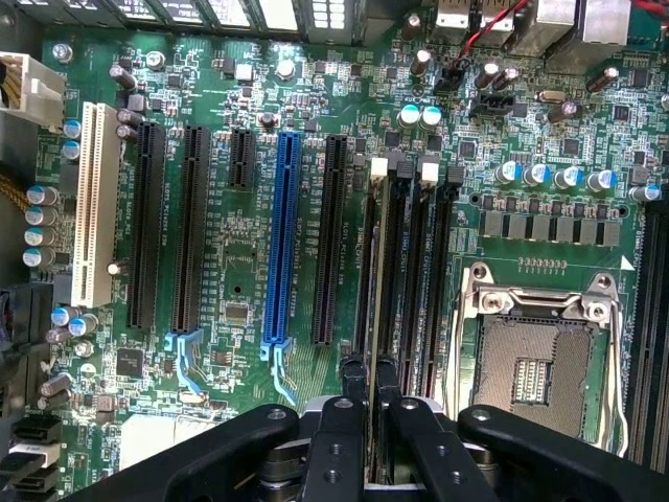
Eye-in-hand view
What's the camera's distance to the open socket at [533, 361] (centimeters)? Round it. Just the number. 18
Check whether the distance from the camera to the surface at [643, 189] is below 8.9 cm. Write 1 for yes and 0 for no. 0
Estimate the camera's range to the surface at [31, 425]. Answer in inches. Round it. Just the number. 7
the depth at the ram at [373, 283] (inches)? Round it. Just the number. 7
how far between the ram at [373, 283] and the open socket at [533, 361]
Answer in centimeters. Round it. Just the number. 8
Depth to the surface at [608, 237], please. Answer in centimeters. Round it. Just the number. 18
